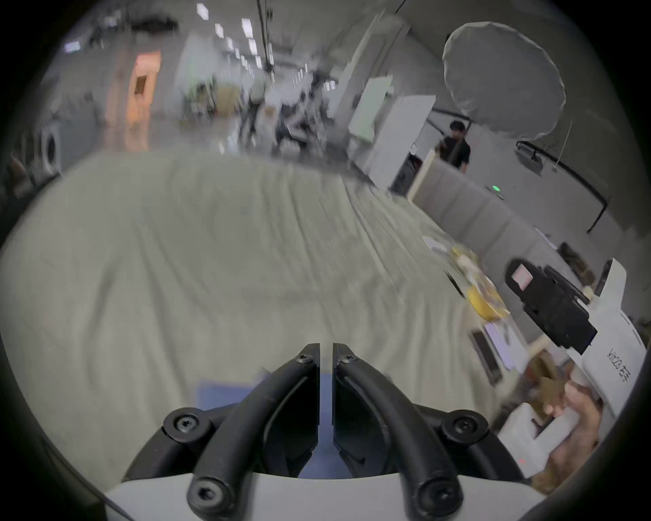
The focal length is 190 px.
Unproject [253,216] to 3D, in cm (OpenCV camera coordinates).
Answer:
(-17.8, -11.1, 44.9)

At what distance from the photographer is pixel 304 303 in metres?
0.315

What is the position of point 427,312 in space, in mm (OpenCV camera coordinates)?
(239, 122, 407)

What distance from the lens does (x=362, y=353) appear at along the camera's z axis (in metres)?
0.278

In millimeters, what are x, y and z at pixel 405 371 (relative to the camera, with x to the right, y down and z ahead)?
(132, 184, 271)

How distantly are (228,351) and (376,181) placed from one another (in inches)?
127.31

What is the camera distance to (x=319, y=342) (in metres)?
0.270

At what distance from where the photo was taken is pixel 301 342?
0.851 ft

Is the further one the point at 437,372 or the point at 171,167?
the point at 171,167

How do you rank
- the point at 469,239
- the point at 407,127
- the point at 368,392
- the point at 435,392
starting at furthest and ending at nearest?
the point at 407,127, the point at 469,239, the point at 435,392, the point at 368,392

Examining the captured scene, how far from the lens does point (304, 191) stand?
68.9 cm

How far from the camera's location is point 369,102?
9.357 ft

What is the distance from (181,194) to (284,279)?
1.291 feet

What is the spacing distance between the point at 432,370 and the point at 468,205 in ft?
2.940

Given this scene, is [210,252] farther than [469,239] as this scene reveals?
No

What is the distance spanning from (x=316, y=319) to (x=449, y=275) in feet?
1.823

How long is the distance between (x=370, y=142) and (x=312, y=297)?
3873 mm

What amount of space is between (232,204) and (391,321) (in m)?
0.474

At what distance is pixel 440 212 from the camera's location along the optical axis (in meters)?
0.963

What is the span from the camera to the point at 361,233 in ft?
1.909

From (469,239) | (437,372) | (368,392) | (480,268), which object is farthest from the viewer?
(469,239)

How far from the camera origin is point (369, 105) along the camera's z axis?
2.861 m

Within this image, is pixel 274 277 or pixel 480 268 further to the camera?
pixel 480 268
